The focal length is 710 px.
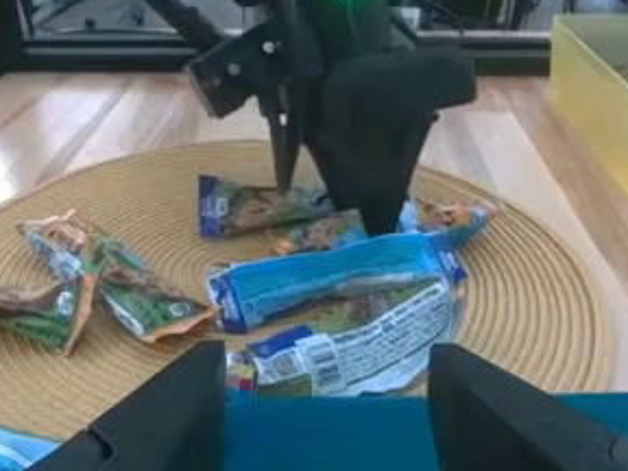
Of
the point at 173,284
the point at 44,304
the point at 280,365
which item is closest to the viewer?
the point at 280,365

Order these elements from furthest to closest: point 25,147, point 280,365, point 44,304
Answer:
1. point 25,147
2. point 44,304
3. point 280,365

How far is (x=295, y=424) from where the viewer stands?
0.221 meters

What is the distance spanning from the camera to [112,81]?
2.300 feet

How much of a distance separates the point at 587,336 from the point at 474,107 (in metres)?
0.341

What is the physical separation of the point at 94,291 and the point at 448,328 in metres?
0.172

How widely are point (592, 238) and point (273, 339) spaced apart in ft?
0.782

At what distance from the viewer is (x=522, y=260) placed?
0.410m

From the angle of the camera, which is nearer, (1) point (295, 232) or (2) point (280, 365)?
(2) point (280, 365)

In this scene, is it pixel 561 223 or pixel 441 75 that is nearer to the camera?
pixel 441 75

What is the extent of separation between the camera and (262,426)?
0.220 metres

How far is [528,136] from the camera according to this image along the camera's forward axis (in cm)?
59.2

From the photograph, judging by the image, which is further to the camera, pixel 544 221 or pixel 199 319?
pixel 544 221

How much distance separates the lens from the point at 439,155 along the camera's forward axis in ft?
1.799

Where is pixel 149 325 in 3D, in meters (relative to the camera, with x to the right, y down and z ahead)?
(-0.078, 0.043, 0.330)

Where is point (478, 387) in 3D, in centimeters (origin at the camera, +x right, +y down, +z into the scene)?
(2.0, 1.9, 8.9)

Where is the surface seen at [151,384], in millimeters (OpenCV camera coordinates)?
(-20, 19, 87)

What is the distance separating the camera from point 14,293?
13.19 inches

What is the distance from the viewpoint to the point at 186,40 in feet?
2.432

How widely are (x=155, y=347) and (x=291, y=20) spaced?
16.8 cm

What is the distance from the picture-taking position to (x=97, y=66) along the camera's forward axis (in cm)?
73.4

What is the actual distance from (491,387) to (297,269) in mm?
269

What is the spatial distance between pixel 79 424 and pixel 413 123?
0.678 ft
